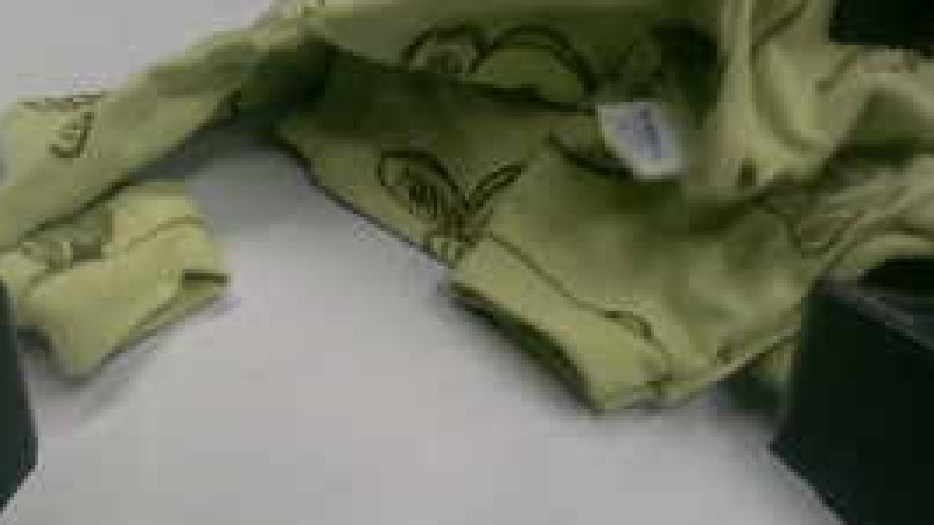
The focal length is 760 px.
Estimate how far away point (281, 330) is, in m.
0.208
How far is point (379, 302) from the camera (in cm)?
22.7
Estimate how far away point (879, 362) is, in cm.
7.6
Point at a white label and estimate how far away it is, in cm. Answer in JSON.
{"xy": [638, 134], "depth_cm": 21.6}
